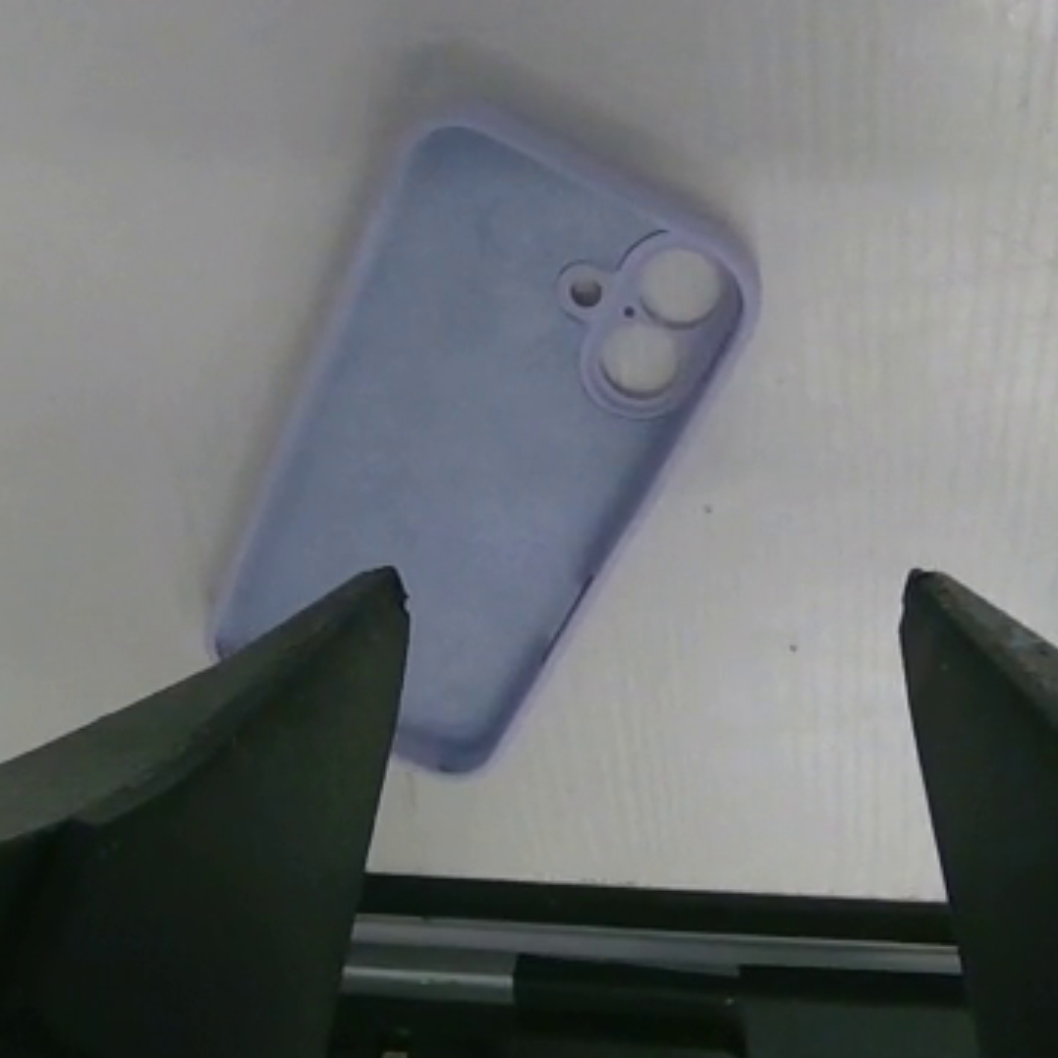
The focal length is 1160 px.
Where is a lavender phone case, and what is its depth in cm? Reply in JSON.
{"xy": [464, 449], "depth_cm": 25.0}
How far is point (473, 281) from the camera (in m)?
0.230
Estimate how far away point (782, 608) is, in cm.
25.9
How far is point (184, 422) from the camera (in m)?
0.256
